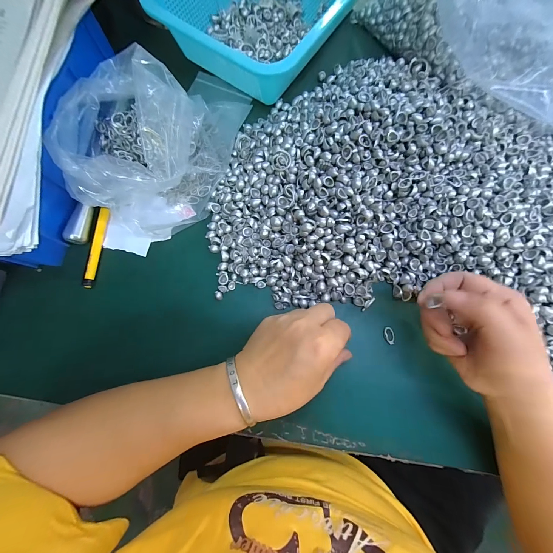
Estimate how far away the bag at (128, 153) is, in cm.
27.2
